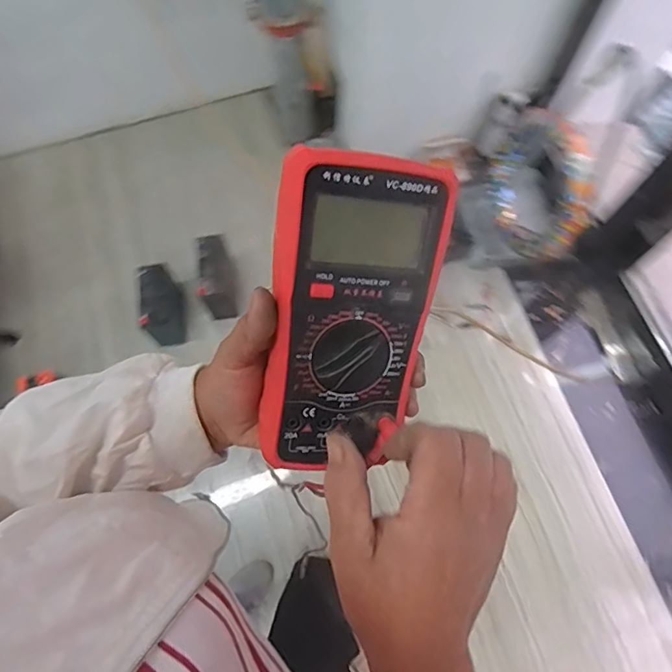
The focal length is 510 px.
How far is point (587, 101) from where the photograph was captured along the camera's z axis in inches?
44.76

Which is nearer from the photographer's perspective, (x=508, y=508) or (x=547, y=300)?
(x=508, y=508)

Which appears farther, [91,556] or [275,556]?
[275,556]

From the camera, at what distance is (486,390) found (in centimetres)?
149.6

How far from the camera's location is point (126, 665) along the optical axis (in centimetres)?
22.3

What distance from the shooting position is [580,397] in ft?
4.856

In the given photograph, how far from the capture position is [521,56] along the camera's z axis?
5.137 ft

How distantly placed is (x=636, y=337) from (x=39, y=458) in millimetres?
1597

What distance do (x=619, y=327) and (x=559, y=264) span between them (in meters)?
0.253

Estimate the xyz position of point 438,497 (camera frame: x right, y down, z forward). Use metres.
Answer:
(0.048, 0.076, 0.242)

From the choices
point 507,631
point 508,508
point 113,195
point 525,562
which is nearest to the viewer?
point 508,508

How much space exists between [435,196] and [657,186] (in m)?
1.278

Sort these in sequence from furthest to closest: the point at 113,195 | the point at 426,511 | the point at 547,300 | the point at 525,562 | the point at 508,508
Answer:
1. the point at 113,195
2. the point at 547,300
3. the point at 525,562
4. the point at 508,508
5. the point at 426,511

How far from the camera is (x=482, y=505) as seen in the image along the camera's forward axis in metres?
0.253

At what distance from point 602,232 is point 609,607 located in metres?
0.975

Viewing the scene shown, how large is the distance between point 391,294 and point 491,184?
54.11 inches

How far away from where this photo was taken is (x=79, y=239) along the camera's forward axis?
1.769 m

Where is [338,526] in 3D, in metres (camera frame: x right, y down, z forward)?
(0.001, 0.095, 0.257)

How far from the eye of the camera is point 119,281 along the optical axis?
1.855 metres

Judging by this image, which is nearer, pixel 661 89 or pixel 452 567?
pixel 452 567

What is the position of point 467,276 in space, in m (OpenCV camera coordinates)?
(0.390, -0.178, 1.524)

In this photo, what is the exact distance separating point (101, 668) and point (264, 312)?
0.563 ft

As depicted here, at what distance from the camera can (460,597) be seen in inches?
9.80
